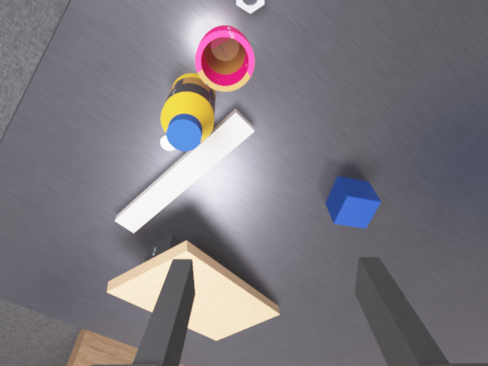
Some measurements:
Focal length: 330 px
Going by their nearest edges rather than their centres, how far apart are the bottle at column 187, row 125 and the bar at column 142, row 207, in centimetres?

Approximately 2 cm

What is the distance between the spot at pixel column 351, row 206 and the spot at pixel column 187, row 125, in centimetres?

Approximately 23 cm

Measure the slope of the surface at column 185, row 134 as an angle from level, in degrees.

Approximately 0°

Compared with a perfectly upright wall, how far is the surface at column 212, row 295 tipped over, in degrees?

Approximately 78°

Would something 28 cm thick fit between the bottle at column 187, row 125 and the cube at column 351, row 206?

No

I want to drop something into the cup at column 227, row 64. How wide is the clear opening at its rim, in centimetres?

Approximately 4 cm

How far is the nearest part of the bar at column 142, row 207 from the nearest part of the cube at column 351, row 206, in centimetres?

Approximately 13 cm

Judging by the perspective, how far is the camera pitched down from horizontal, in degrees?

Approximately 56°

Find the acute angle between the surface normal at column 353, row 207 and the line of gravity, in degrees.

Approximately 0°

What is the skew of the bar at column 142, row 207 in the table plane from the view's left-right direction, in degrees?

Approximately 42°

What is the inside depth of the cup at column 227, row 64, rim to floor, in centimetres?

Approximately 6 cm

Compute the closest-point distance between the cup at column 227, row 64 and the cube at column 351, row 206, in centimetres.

Approximately 19 cm

